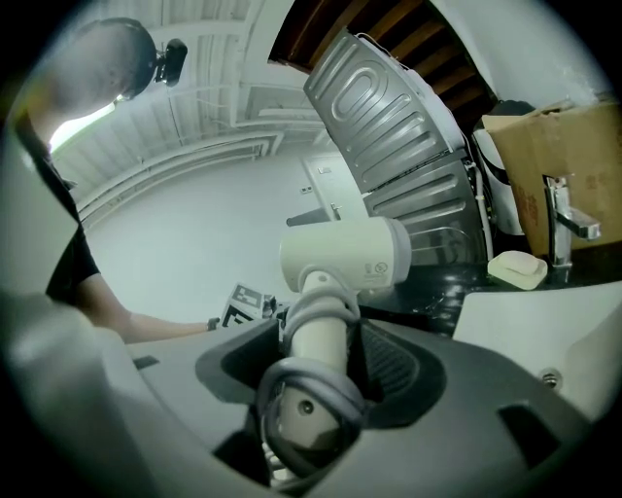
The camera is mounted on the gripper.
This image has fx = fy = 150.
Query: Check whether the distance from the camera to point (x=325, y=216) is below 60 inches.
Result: No
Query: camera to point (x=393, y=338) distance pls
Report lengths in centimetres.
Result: Somewhere near 5.9 centimetres.
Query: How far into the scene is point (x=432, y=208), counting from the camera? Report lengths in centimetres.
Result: Somewhere near 50.0 centimetres.
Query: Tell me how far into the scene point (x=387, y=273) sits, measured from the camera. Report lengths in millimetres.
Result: Roughly 108 millimetres.
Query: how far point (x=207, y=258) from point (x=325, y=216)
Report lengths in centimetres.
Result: My estimate is 171.1 centimetres.
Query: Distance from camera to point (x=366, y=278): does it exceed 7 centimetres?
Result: Yes
